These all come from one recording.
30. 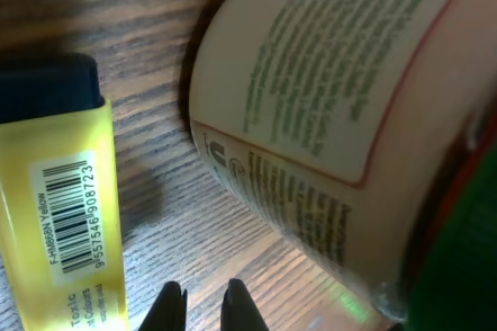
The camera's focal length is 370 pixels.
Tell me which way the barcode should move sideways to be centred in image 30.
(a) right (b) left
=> a
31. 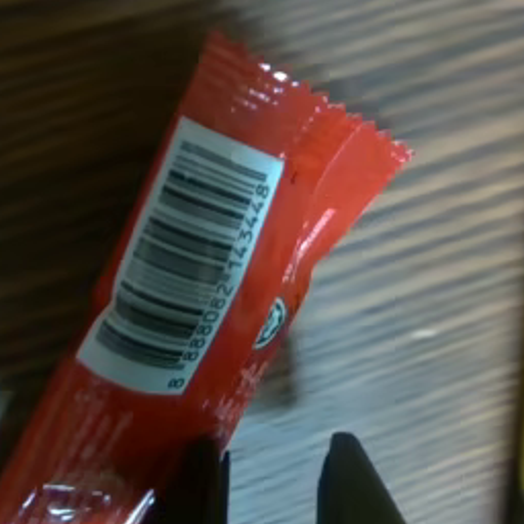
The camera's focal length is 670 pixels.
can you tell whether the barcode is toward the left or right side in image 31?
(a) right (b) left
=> b
